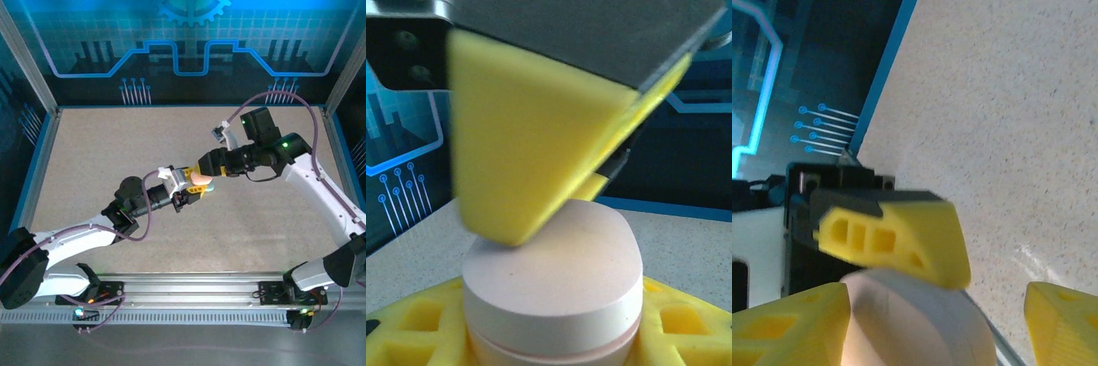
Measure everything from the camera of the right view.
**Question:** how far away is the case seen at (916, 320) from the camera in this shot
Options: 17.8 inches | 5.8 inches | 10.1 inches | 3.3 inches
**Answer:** 3.3 inches

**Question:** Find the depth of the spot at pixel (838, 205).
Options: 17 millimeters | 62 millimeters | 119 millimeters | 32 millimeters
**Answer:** 119 millimeters

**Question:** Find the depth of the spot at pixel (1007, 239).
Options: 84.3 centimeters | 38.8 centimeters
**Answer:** 38.8 centimeters

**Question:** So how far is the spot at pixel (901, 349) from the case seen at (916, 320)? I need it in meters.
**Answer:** 0.009 meters

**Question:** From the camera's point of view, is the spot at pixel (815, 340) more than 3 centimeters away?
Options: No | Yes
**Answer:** Yes

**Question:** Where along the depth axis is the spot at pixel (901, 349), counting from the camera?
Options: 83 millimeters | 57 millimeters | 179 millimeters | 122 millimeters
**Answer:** 83 millimeters

